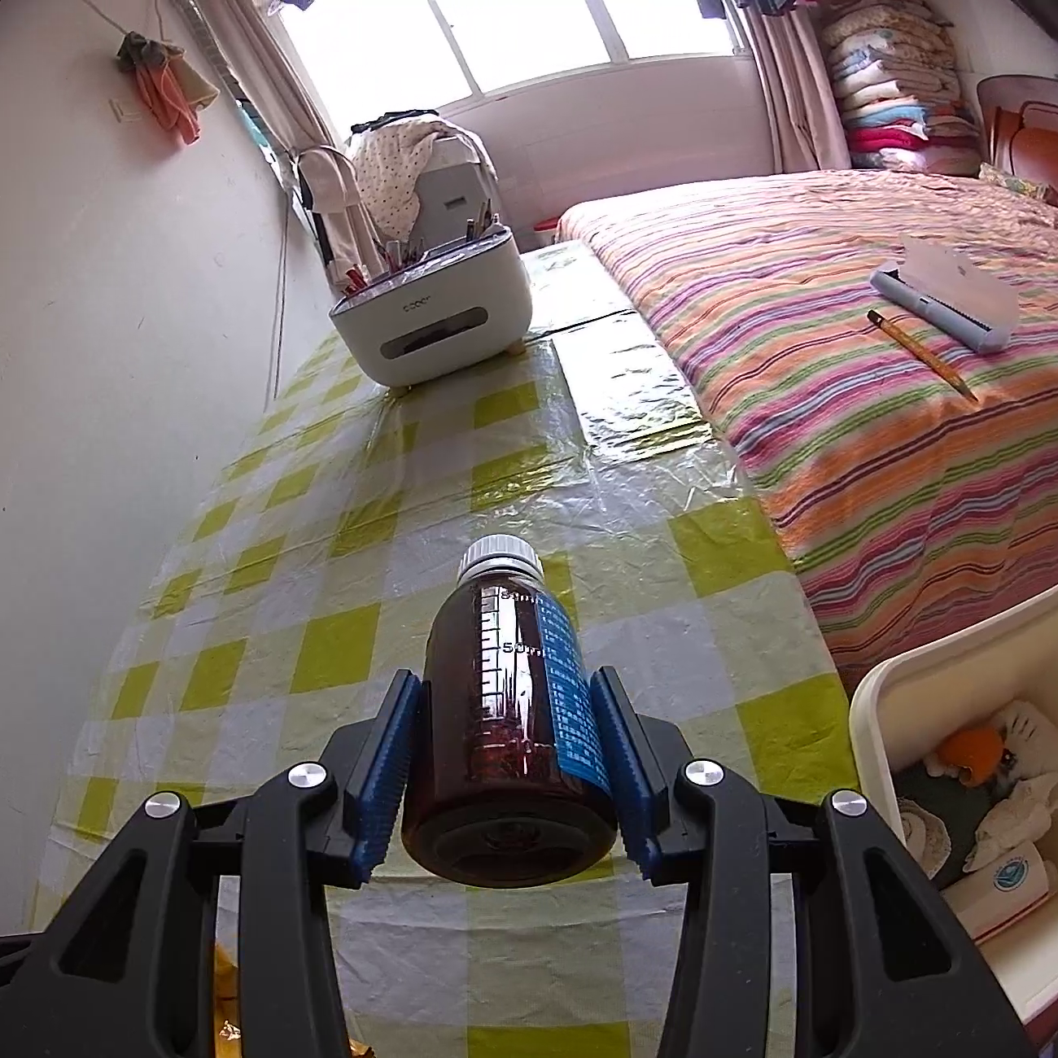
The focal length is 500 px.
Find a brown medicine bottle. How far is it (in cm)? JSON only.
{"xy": [507, 791], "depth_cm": 8.2}
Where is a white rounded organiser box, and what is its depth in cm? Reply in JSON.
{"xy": [453, 310], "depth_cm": 43.7}
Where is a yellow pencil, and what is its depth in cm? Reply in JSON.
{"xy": [910, 343], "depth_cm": 27.0}
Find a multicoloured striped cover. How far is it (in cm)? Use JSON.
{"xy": [919, 512], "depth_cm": 24.2}
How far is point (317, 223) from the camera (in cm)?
136.4
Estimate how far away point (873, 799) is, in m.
0.12
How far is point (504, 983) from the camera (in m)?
0.13
